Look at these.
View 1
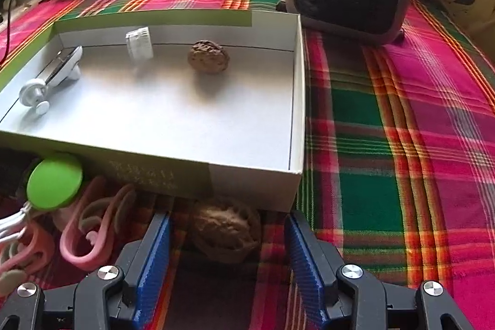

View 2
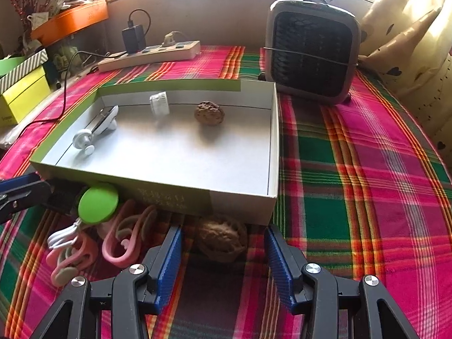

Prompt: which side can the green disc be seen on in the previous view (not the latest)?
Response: Left.

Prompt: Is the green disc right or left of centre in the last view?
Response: Left.

